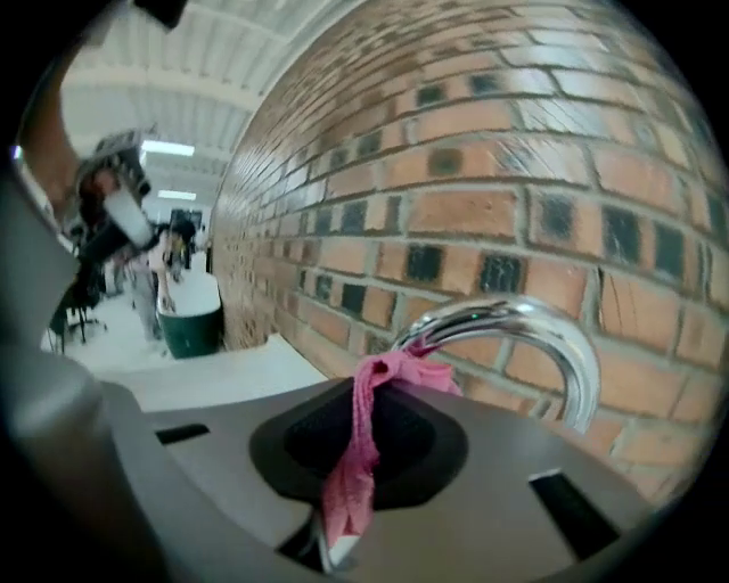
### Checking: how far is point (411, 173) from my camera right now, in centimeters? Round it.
approximately 19 cm

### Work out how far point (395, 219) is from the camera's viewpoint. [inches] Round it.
approximately 8 in

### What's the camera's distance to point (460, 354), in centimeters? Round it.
approximately 16 cm

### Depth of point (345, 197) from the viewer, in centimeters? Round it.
approximately 26 cm

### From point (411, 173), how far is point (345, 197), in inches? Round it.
approximately 5 in

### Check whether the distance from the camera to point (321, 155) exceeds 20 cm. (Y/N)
Y

